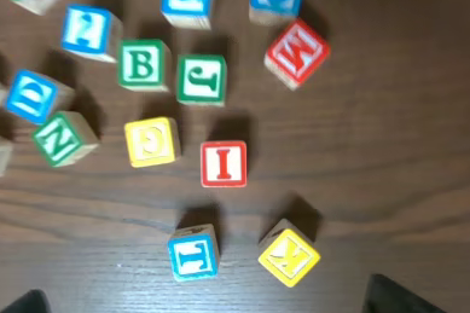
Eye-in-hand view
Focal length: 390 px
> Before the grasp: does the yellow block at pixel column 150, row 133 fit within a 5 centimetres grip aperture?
yes
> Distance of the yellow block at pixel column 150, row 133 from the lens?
262 millimetres from the camera.
